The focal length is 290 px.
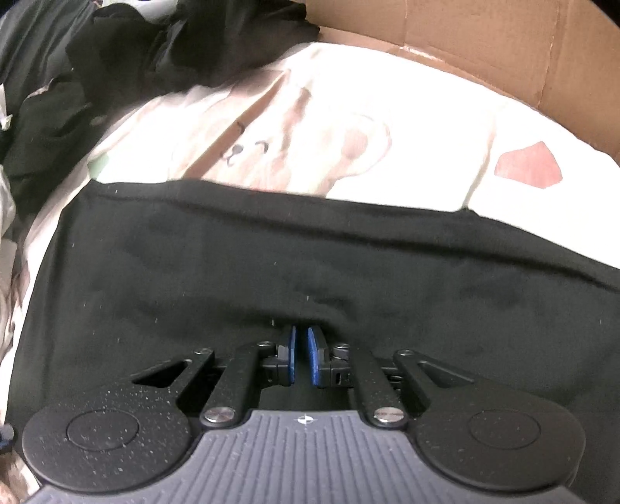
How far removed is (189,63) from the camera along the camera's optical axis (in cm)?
26.4

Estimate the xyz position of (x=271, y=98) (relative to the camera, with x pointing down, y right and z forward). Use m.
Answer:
(-0.176, -0.035, 0.270)

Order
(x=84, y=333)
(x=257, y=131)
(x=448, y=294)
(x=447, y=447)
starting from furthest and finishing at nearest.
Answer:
1. (x=257, y=131)
2. (x=84, y=333)
3. (x=448, y=294)
4. (x=447, y=447)

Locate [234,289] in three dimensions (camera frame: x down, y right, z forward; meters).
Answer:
(0.016, -0.043, 0.176)

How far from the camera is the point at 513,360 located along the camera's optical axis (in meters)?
0.119

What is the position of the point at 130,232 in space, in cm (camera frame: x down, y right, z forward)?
(-2.5, -14.2, 20.4)

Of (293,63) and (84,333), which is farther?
(293,63)

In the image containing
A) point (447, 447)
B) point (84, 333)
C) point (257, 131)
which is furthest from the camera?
point (257, 131)

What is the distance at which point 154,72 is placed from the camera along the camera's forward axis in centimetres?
27.0

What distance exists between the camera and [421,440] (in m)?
0.046

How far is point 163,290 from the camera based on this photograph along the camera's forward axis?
0.603 feet

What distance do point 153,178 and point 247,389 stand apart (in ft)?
0.849

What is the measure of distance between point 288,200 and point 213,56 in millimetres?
247

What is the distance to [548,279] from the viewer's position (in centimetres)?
13.9

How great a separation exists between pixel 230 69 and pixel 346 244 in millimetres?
273

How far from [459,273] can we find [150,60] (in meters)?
0.413

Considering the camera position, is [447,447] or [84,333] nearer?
[447,447]

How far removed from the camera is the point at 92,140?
304 millimetres

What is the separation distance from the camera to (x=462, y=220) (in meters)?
0.160

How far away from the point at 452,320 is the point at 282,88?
0.931 ft

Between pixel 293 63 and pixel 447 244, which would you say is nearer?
pixel 447 244

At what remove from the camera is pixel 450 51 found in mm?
253

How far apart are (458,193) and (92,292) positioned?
303mm
